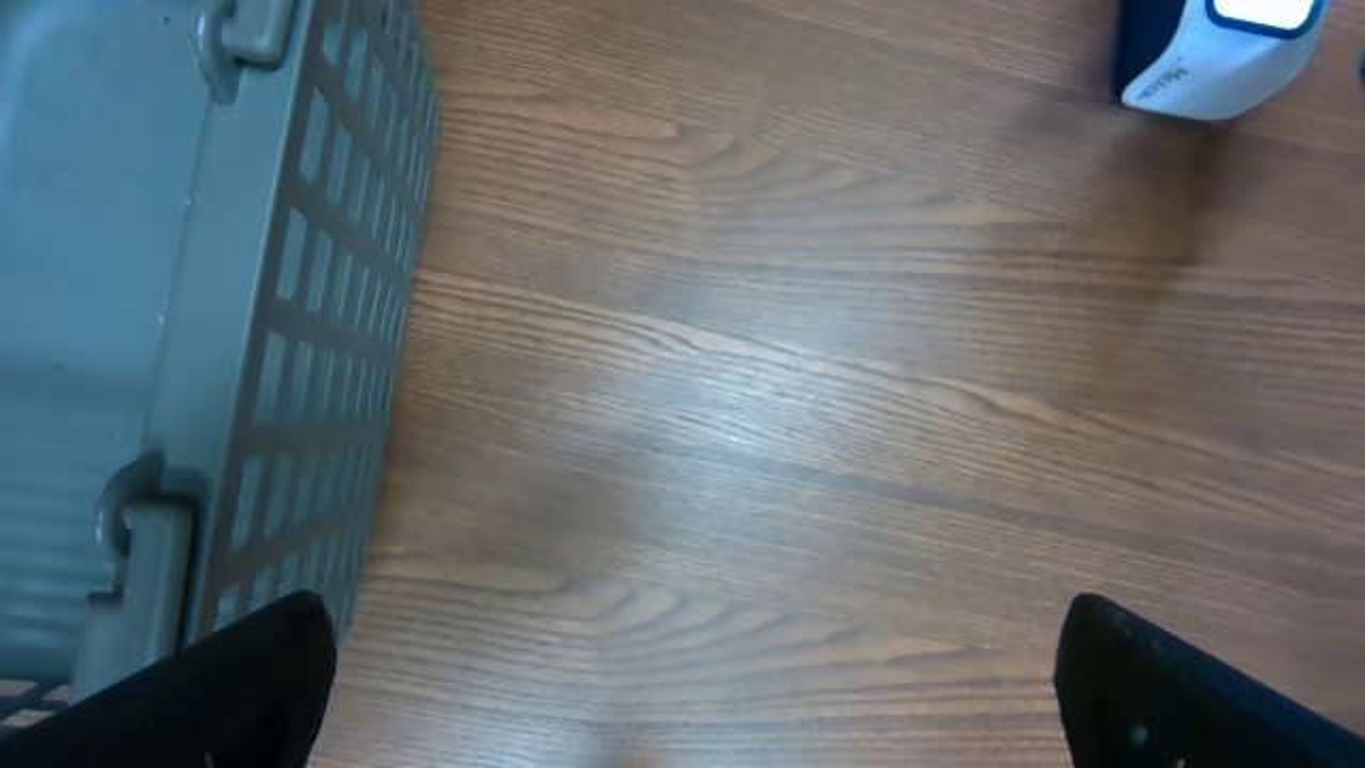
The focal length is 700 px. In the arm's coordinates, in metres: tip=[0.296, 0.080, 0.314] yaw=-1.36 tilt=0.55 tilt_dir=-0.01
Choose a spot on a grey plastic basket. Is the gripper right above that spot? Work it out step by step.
Grey plastic basket: at (216, 150)
Spot straight below the gripper: (614, 483)
Error right in the image ≈ -0.107 m
Error up in the image ≈ 0.098 m
Image right, in the arm's axes = (cos(yaw), sin(yaw)) = (cos(-1.36), sin(-1.36)) = (0.209, -0.978)
Image up, in the arm's axes = (-sin(yaw), cos(yaw)) = (0.978, 0.209)
Move = error right * image right + error up * image up = -0.107 * (0.209, -0.978) + 0.098 * (0.978, 0.209) = (0.073, 0.125) m
Target = tip + move = (0.296, 0.080) + (0.073, 0.125) = (0.369, 0.205) m
Distance to move = sqrt(0.073^2 + 0.125^2) = 0.145 m
Lined up (within 0.02 m)? 0.145 >= 0.02, so no
